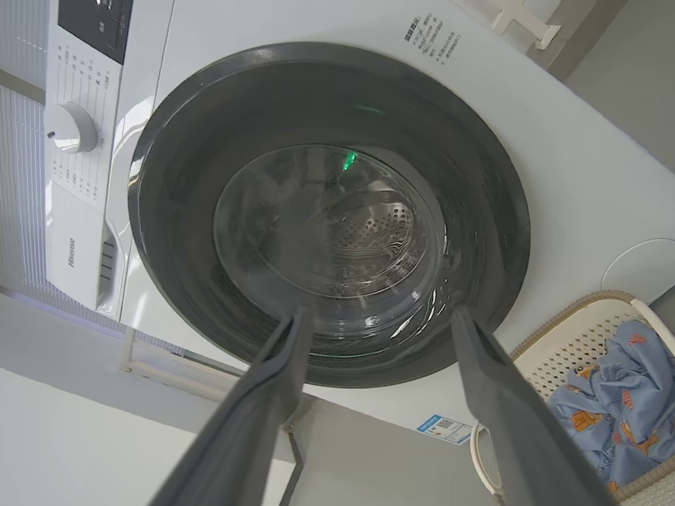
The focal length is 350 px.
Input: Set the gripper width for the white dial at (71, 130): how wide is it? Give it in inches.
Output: Roughly 1.9 in.
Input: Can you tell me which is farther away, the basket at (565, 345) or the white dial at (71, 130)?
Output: The basket.
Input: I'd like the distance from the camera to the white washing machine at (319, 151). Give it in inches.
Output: Roughly 15.4 in.
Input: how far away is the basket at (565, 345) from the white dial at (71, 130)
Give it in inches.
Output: Roughly 25.9 in.
